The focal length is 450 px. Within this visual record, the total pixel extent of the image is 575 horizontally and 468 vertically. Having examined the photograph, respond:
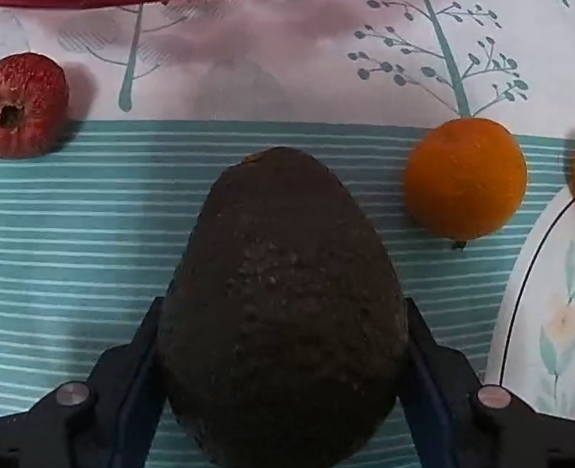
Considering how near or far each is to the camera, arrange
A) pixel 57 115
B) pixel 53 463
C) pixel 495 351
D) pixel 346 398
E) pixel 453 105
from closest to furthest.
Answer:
1. pixel 53 463
2. pixel 346 398
3. pixel 57 115
4. pixel 495 351
5. pixel 453 105

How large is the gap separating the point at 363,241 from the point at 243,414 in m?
0.045

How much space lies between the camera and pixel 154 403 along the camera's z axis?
0.306 feet

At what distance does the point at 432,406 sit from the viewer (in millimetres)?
81

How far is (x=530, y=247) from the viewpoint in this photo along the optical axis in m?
0.154

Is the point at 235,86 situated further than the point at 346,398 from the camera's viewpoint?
Yes

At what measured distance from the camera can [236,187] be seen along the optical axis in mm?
105

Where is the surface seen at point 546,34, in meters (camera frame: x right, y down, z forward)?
(0.134, -0.099, 0.186)

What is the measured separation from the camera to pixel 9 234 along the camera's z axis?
0.417 ft

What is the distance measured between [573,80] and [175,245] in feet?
0.649

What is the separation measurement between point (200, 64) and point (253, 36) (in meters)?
0.023

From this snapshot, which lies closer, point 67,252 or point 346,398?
point 346,398

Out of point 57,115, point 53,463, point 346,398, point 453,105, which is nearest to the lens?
point 53,463

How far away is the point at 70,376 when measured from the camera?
121mm

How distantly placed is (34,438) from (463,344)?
0.129m

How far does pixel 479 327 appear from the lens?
0.470ft

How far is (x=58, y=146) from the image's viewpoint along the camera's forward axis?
13.6 cm

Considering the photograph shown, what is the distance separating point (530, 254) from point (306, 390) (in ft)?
0.383

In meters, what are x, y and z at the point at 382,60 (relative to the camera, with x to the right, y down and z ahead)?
(0.038, -0.067, 0.164)

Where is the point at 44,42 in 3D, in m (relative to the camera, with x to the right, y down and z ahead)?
(-0.095, -0.073, 0.145)

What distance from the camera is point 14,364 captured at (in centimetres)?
11.8

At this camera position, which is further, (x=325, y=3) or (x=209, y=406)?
(x=325, y=3)

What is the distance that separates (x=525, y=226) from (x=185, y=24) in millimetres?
151
